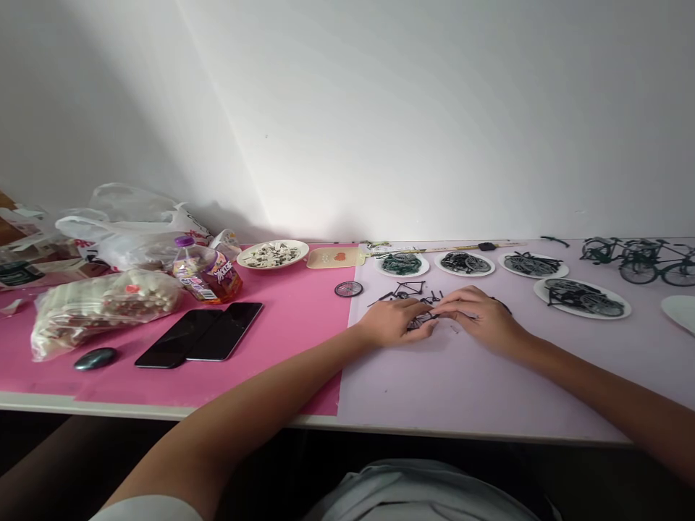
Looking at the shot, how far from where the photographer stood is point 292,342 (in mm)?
418

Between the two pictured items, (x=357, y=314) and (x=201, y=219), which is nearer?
(x=357, y=314)

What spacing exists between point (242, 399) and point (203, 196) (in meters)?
0.77

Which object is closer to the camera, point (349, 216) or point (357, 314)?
point (357, 314)

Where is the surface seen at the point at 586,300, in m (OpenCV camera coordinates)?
(0.477, 0.106, 0.434)

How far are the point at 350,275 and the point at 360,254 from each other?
0.13 m

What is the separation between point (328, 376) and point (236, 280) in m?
0.37

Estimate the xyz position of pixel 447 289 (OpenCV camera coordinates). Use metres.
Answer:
(0.231, 0.090, 0.514)

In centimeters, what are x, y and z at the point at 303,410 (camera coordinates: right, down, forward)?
(-5.6, 26.0, 29.6)

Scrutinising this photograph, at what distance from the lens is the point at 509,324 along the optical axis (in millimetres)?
313

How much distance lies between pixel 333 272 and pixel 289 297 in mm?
152

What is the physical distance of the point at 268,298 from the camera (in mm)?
542

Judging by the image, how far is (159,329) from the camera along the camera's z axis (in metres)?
0.48

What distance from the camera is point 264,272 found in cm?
66.2

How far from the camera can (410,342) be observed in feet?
1.15

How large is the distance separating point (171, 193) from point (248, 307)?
559 mm

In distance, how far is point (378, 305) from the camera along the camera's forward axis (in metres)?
0.39

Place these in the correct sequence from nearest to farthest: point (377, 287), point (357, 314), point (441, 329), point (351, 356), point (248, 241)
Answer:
point (351, 356)
point (441, 329)
point (357, 314)
point (377, 287)
point (248, 241)

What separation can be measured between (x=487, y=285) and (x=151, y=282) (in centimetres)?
73.4

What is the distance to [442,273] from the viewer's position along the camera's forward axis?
0.57 meters

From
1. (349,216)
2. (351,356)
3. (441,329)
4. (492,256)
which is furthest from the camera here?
(349,216)

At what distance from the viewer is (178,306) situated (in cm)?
53.0
